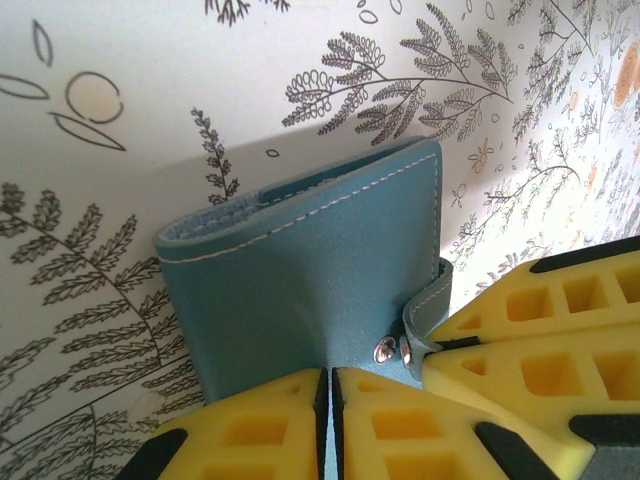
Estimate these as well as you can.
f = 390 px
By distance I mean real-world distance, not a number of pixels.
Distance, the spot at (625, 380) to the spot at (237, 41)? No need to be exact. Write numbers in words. ten centimetres
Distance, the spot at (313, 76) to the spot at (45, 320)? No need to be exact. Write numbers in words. seven centimetres
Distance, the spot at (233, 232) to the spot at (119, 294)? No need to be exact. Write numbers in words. two centimetres
